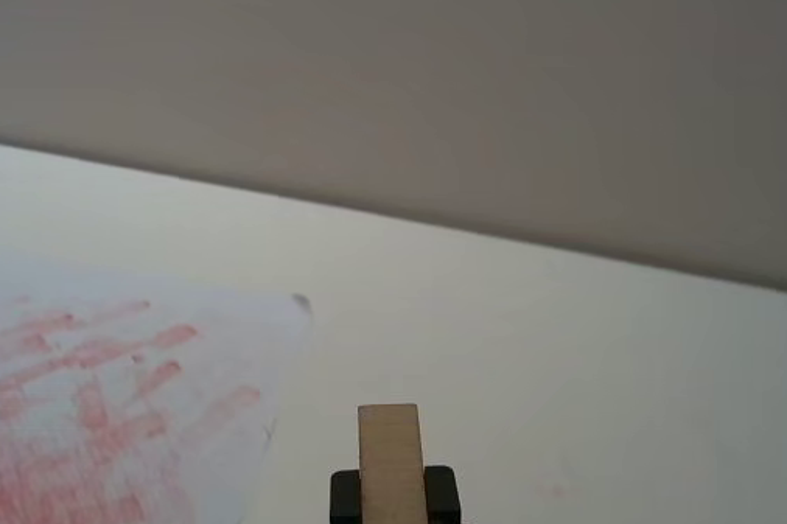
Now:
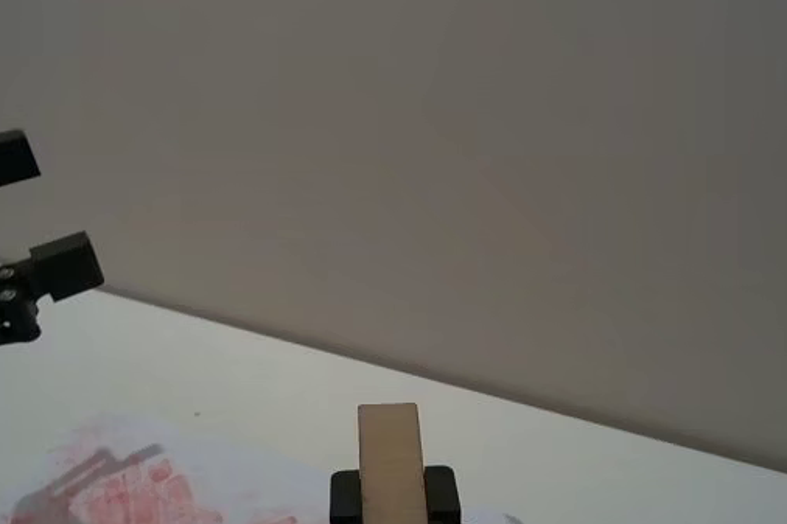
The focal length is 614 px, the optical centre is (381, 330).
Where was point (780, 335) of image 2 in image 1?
[542, 104]
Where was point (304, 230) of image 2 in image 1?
[65, 24]
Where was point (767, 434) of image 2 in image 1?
[541, 212]
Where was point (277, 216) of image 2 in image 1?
[32, 8]
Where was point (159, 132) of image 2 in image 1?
out of view
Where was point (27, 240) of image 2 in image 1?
out of view
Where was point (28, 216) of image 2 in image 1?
out of view
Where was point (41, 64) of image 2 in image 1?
out of view
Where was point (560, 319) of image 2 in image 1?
[344, 108]
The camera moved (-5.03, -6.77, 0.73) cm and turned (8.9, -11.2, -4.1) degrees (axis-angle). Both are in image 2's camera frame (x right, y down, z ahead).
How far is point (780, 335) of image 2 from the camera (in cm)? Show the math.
Same point in image 1: (542, 104)
Lens distortion: small
With the camera's turn undone = (542, 104) rotated by (-8.9, 11.2, 4.1) degrees = (682, 211)
Parallax in y = 211 - 335 = -124 px
Pixels from centre = 211 - 330 = -119 px
Depth = (focal length · move down - pixels from centre · move ahead) / parallax = (614 · (-6.77) - (-119) · 0.73) / (-124) = (-4156.78 - (-86.87)) / (-124) = -4069.91 / (-124) = 32.8 cm
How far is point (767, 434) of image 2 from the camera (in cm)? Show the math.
Same point in image 1: (541, 212)
Lens distortion: small
With the camera's turn undone = (541, 212) rotated by (-8.9, 11.2, 4.1) degrees = (679, 321)
Parallax in y = 321 - 434 = -113 px
Pixels from centre = 321 - 330 = -9 px
Depth = (focal length · move down - pixels from centre · move ahead) / parallax = (614 · (-6.77) - (-9) · 0.73) / (-113) = (-4156.78 - (-6.57)) / (-113) = -4150.21 / (-113) = 36.7 cm
